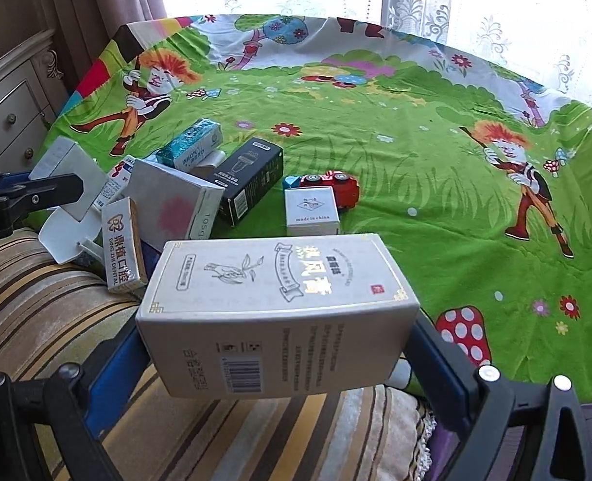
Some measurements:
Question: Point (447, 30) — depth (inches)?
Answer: 18.6 in.

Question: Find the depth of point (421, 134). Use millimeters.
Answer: 365 mm.

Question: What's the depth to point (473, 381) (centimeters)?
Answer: 6.6 cm.

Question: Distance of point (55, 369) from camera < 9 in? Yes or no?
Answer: Yes.

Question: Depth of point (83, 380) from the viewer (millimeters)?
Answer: 61 mm.

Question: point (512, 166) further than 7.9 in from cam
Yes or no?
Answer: Yes.

